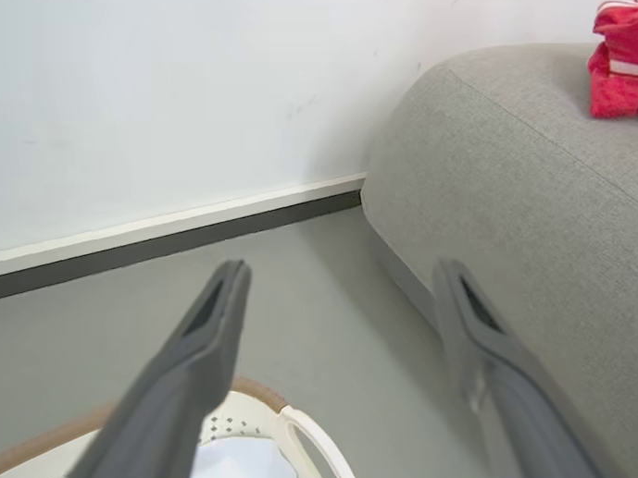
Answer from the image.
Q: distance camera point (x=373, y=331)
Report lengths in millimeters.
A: 615 millimeters.
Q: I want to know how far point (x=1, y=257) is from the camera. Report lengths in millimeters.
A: 507 millimeters.
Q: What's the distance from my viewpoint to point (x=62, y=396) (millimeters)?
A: 476 millimeters.
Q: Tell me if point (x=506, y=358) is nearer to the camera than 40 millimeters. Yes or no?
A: No.
